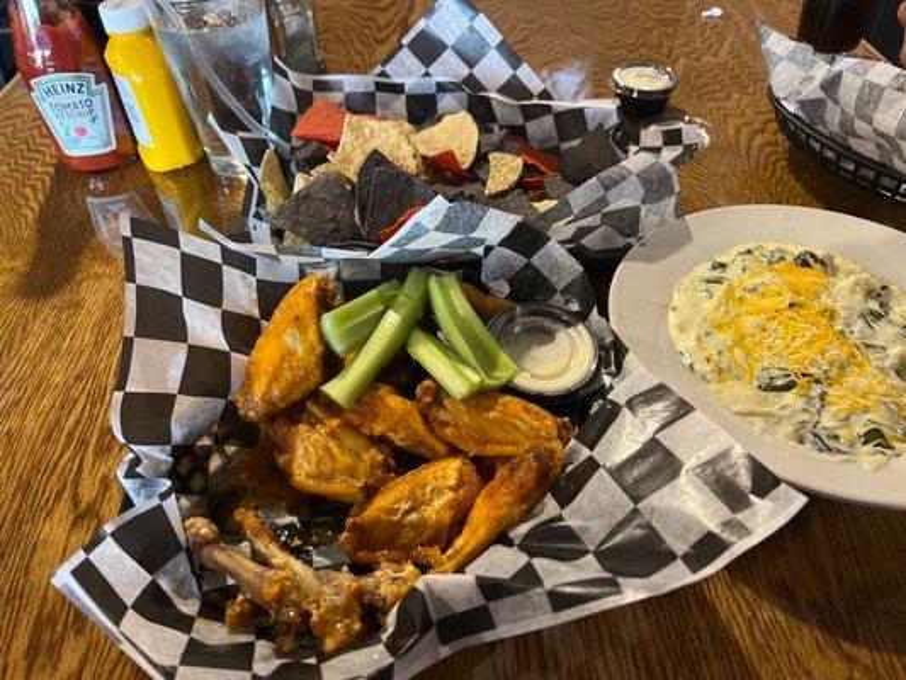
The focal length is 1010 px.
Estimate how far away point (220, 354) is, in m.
0.544
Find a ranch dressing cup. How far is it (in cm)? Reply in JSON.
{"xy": [548, 354], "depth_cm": 55.4}
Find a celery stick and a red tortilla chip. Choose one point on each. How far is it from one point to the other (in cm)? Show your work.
Celery stick: at (381, 340), depth ≈ 54.9 cm
Red tortilla chip: at (322, 123), depth ≈ 73.2 cm
Gap across the image ≈ 16.7 cm
Depth gap = 73.2 - 54.9 = 18.3 cm
Straight-line distance = √(gap across the image² + depth gap²) = √(16.7² + 18.3²) = 24.8 cm
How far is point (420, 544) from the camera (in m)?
0.496
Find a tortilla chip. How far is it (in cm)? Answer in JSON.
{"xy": [320, 213], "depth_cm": 63.0}
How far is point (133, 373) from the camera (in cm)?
51.6
